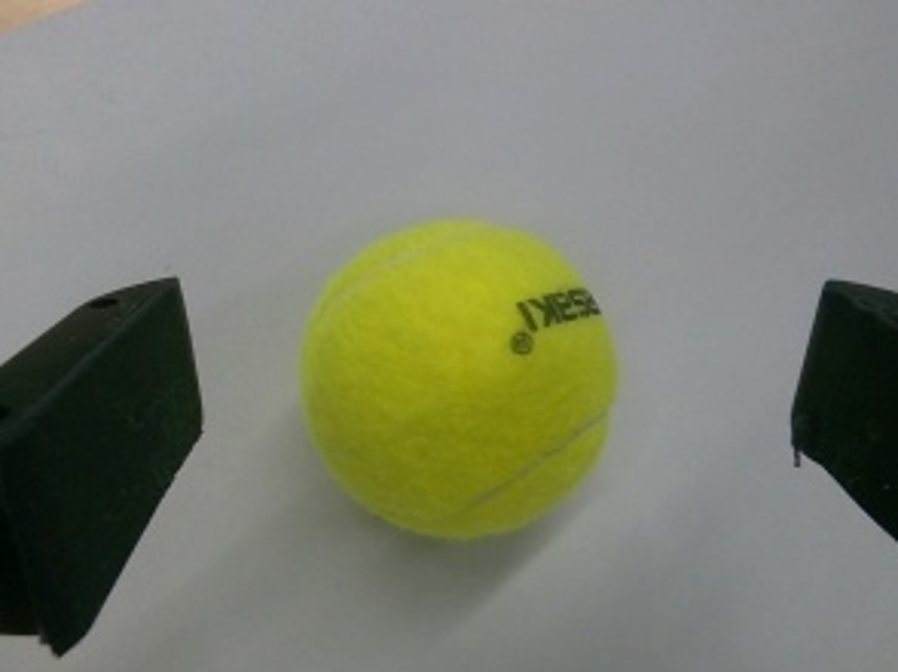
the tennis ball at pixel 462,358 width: 5.9 cm.
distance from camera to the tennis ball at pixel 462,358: 11.0 cm.
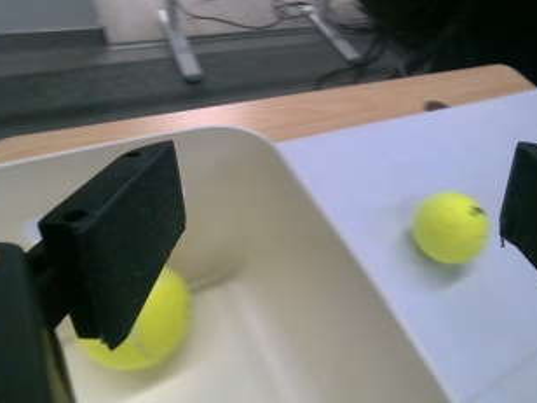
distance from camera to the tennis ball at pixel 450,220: 31.9 cm.
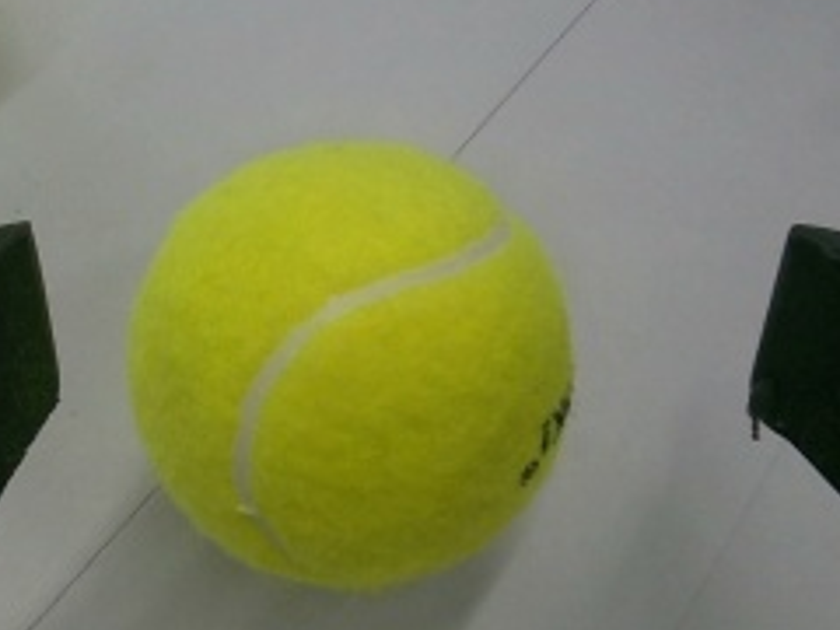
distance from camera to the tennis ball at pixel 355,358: 8.7 cm.
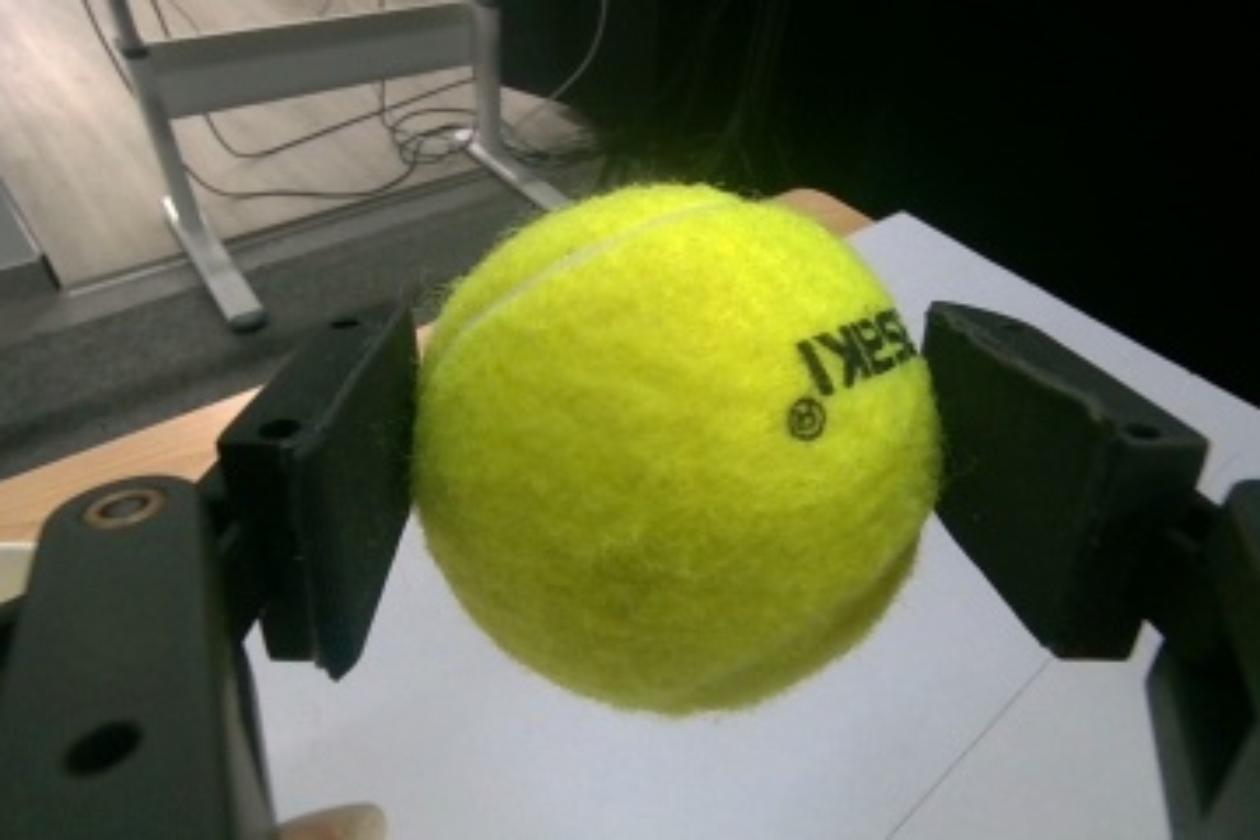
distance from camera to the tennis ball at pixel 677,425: 8.3 cm.
